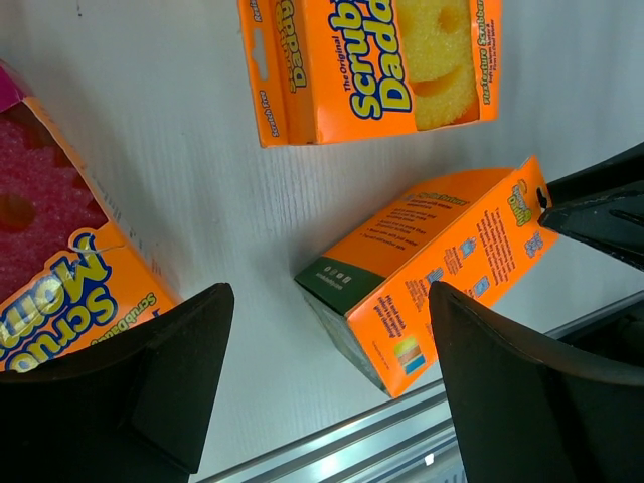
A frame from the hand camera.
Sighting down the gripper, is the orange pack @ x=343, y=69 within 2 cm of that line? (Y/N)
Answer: N.
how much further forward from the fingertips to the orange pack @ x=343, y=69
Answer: 11.3 cm.
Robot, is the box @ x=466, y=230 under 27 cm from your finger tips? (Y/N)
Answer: Y.
